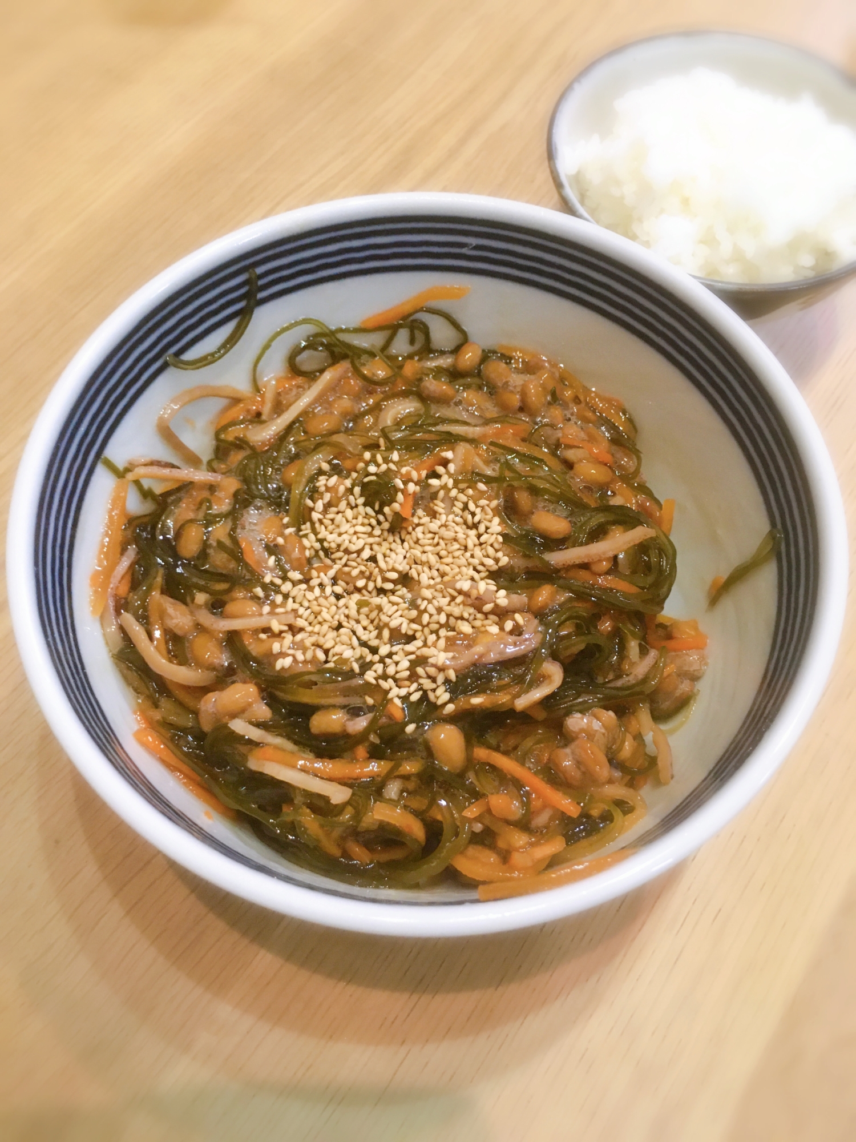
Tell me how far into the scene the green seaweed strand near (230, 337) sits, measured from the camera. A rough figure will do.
0.27 m.
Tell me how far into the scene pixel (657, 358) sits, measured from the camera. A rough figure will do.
0.26 m.
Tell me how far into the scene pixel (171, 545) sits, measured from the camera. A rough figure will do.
0.26 m.
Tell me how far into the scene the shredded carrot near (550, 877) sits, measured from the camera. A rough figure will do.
0.22 m.
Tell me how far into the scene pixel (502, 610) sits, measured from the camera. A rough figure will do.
0.25 m.
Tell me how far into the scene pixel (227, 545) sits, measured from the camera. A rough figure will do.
0.26 m.
